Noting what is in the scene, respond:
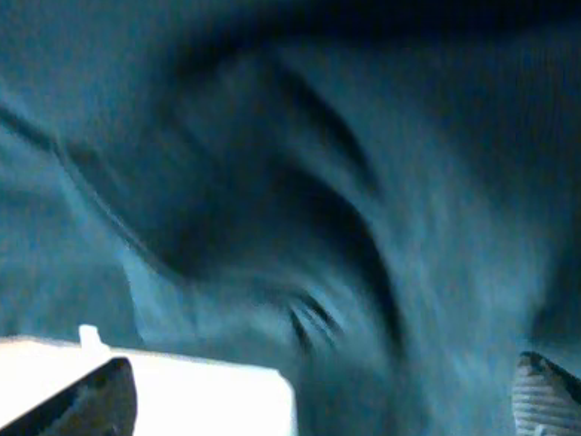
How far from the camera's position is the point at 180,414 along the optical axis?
0.737 ft

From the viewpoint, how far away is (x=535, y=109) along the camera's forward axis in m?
0.117

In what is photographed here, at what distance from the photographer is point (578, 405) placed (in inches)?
2.72

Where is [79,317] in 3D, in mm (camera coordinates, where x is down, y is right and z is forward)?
(40, -85, 200)

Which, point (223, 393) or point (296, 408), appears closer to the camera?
point (296, 408)

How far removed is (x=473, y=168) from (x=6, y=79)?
0.138 meters

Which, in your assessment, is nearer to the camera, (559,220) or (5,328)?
(559,220)

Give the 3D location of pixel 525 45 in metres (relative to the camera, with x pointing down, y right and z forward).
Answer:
(-0.042, 0.057, 0.114)

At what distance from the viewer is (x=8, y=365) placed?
25.2cm

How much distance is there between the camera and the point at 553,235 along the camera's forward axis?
12.5cm

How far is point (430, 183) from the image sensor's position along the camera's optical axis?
0.132 metres

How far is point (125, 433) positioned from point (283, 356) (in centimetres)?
8.9

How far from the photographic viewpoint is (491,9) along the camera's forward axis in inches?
4.46

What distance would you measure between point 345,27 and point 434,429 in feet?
0.465

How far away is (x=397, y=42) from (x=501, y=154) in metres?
0.040

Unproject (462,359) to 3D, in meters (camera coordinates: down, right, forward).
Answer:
(0.046, 0.056, 0.152)

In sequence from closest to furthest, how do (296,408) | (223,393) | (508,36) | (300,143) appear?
1. (508,36)
2. (300,143)
3. (296,408)
4. (223,393)

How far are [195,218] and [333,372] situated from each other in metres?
0.073

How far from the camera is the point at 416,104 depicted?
125mm

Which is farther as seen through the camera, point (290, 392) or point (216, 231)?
point (290, 392)

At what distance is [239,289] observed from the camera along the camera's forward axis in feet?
0.525

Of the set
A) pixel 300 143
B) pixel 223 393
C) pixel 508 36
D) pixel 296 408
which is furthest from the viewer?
pixel 223 393
